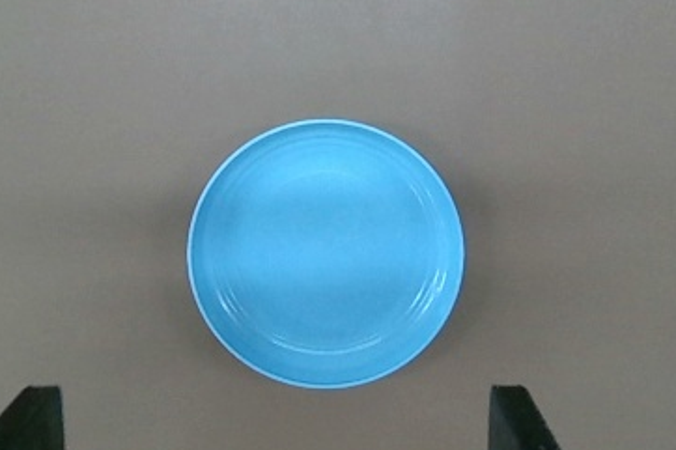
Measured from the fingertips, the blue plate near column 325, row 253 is 37.2 cm away.
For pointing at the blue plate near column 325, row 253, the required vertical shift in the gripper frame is down.
